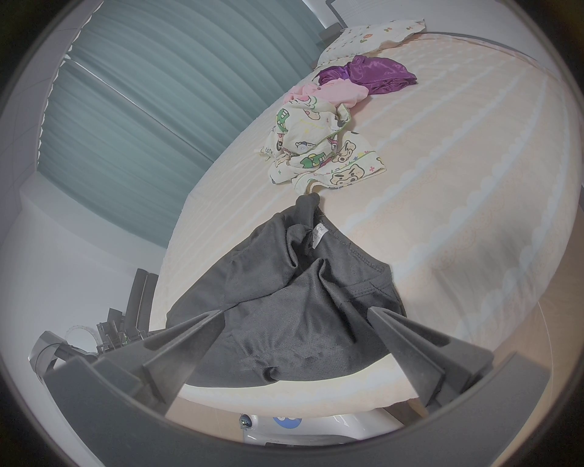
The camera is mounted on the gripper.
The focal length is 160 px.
Query: please estimate depth for the point at (193,265)
Result: 0.435 m
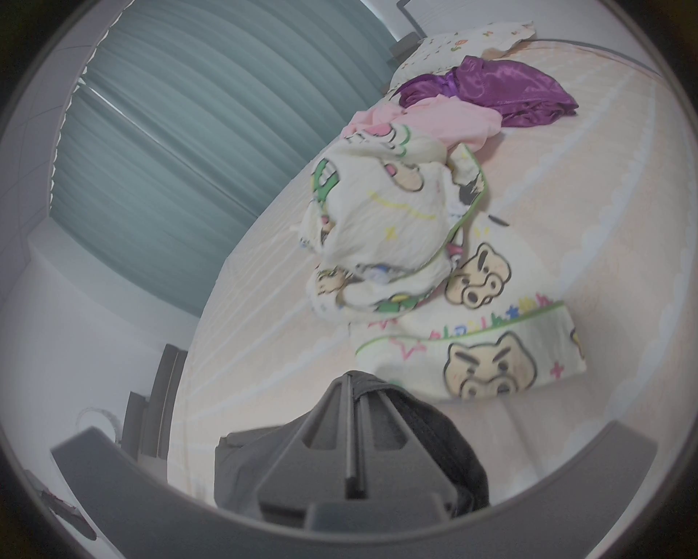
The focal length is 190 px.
Query: please estimate depth for the point at (501,159)
Result: 0.141 m
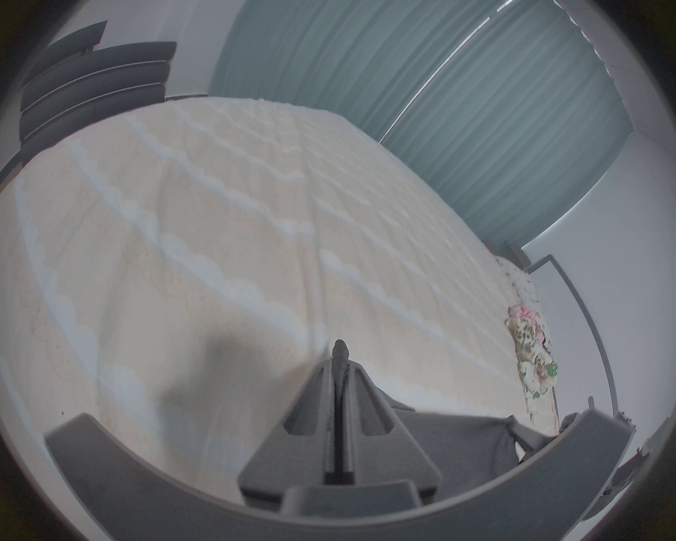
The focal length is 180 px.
Query: please estimate depth for the point at (339,292)
Result: 0.145 m
